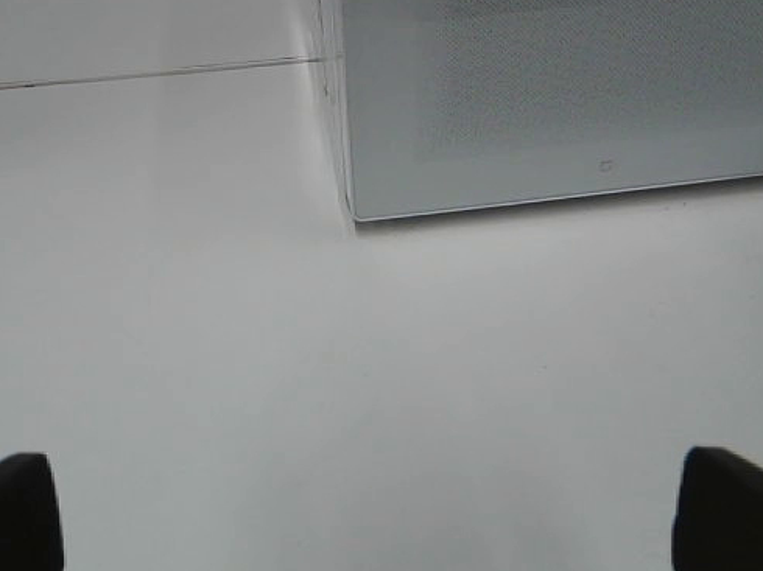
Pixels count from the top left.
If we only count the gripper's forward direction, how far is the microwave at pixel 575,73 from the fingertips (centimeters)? The gripper's remaining advance to be level with the microwave at pixel 575,73 is 33.3 centimeters.
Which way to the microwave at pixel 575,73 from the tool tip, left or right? Relative to my fingers, the microwave at pixel 575,73 is on my right.
